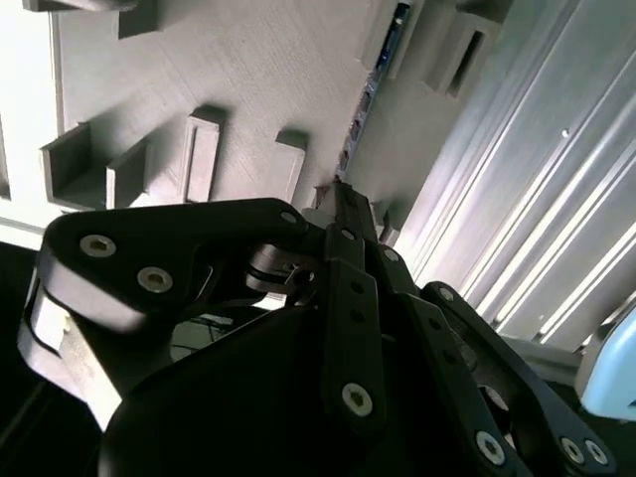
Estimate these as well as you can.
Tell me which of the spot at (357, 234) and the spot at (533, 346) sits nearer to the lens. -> The spot at (357, 234).
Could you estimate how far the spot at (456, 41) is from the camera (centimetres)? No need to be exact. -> 17 cm.
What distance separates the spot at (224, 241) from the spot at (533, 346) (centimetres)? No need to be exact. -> 30 cm.
